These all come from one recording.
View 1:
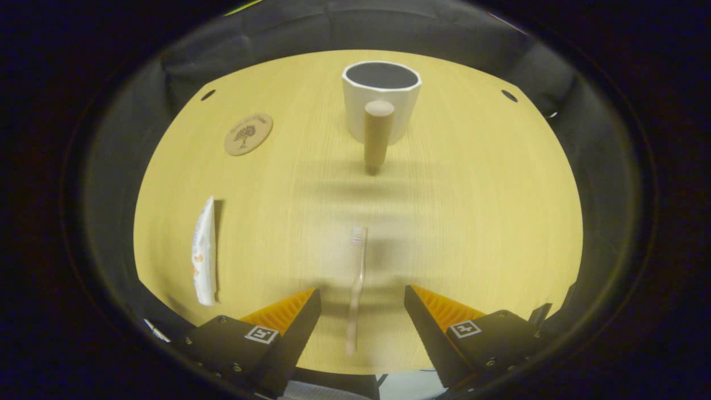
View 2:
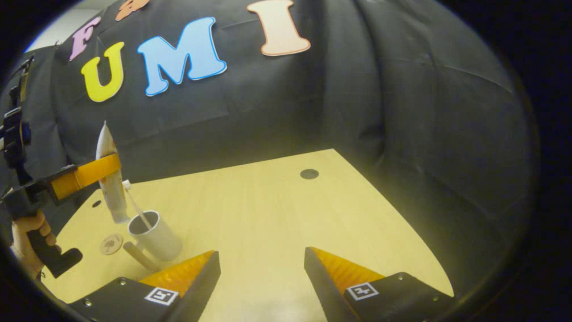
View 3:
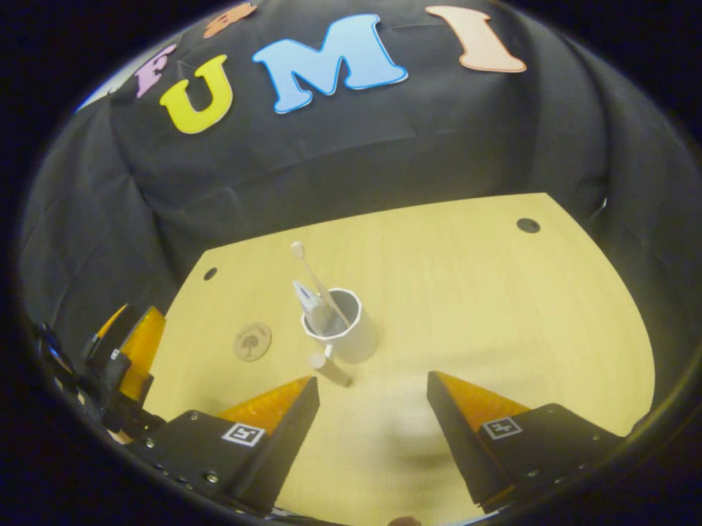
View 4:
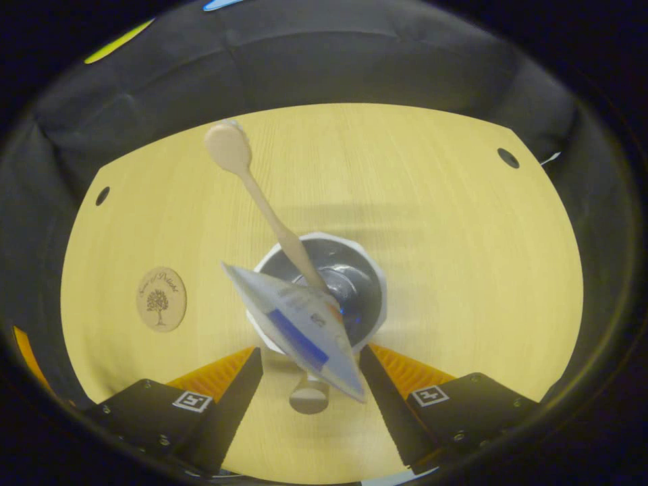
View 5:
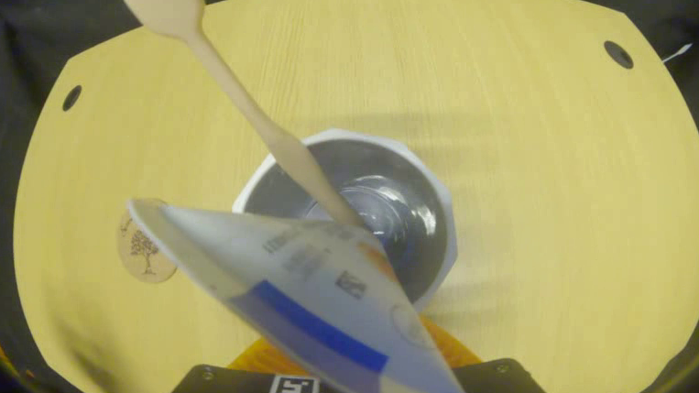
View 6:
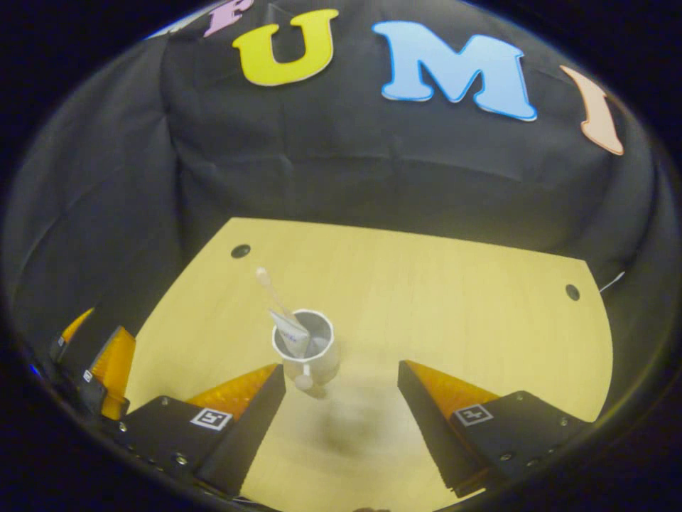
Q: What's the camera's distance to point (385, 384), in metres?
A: 0.307 m
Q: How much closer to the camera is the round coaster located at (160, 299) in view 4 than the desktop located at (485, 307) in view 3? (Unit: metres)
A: 0.110 m
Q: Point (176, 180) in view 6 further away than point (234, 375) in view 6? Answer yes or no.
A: yes
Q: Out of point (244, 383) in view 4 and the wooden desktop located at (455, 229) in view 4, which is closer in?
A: point (244, 383) in view 4
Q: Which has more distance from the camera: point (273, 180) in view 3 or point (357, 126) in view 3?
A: point (273, 180) in view 3
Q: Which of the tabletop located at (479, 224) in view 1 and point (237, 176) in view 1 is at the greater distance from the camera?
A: point (237, 176) in view 1
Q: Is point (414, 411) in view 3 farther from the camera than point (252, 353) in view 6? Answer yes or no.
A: no
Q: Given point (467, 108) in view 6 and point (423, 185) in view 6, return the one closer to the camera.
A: point (467, 108) in view 6
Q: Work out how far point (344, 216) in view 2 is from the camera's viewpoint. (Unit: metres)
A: 0.363 m
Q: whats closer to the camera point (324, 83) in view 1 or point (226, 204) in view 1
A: point (226, 204) in view 1
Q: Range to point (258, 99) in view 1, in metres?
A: 0.268 m
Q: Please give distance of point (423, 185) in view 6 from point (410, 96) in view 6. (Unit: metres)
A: 0.262 m
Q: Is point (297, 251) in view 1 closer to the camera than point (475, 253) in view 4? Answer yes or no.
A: yes
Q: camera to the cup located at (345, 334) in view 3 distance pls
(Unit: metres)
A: 0.257 m
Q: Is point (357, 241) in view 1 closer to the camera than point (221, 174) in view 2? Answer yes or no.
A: yes
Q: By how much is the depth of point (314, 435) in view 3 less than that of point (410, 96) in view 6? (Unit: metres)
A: 0.140 m
